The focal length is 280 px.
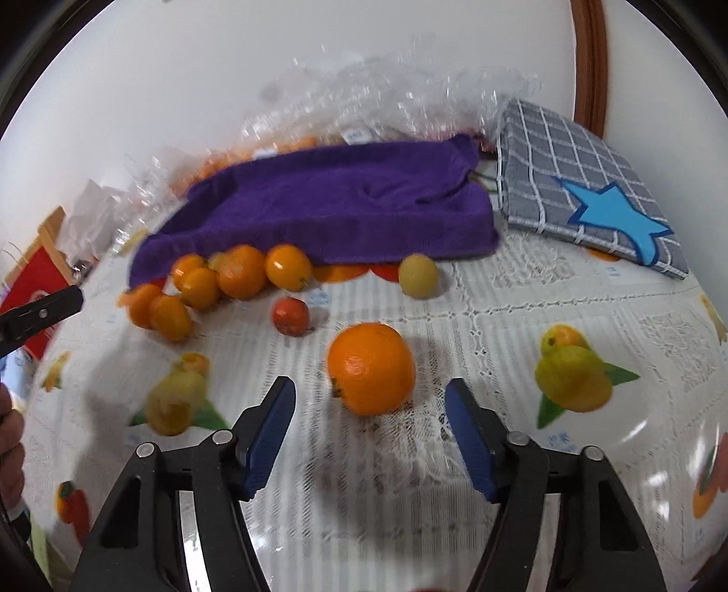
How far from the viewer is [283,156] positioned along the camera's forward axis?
342 millimetres

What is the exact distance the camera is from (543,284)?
17.6cm

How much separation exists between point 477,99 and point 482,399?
1.217ft

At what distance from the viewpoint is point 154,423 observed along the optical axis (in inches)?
5.08

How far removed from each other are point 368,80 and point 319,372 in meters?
0.461

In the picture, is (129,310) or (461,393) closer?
(461,393)

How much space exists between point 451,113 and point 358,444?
410 millimetres

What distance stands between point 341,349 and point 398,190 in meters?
0.219

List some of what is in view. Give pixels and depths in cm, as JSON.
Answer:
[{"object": "towel", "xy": [328, 205], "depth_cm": 27.2}, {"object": "cushion", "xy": [583, 191], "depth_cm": 23.1}]

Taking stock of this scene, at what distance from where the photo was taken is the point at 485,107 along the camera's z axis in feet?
0.914

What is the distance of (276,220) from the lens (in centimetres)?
19.8

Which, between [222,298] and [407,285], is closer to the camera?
[407,285]

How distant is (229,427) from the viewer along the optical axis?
0.428 feet

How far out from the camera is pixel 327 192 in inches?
11.57

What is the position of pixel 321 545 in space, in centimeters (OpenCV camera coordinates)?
(-2.1, 10.3, 8.9)

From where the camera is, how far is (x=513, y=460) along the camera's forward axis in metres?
0.064

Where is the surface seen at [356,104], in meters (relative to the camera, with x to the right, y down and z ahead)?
(-0.020, -0.332, 0.365)

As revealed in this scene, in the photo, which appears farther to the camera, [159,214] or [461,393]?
[159,214]
